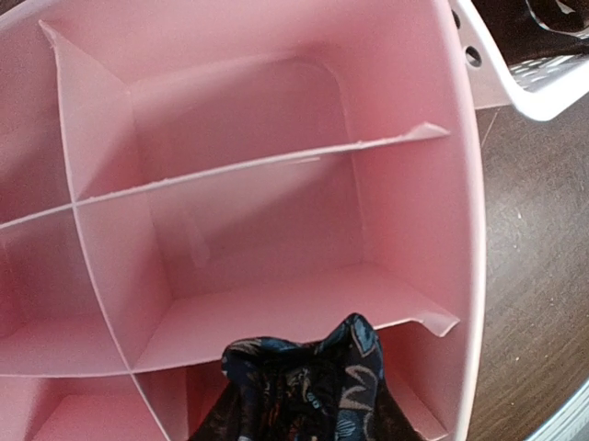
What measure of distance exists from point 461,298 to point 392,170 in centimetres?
5.7

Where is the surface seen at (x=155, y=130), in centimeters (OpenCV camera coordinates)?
(-7.4, -5.0, 13.8)

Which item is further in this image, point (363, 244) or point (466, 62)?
point (363, 244)

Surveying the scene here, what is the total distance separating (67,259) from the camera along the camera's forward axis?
0.466ft

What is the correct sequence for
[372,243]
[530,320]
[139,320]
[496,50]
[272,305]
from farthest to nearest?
[530,320], [372,243], [272,305], [139,320], [496,50]

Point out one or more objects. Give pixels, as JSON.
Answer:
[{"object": "bunched dark floral tie", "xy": [314, 386]}]

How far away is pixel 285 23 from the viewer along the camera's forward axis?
10.7 cm

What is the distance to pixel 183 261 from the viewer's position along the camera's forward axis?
0.152m

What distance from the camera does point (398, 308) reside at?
11.1 centimetres

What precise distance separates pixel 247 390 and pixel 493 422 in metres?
0.286

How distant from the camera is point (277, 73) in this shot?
140mm

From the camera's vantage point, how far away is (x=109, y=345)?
11.4 centimetres

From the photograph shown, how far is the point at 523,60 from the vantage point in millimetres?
145

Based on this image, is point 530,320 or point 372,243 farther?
point 530,320

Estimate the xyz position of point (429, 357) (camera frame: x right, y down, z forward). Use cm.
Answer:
(5.4, 5.4, 11.7)

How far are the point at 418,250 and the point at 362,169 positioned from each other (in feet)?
0.179

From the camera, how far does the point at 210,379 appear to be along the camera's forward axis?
0.543 ft

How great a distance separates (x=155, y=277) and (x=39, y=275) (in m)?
0.089
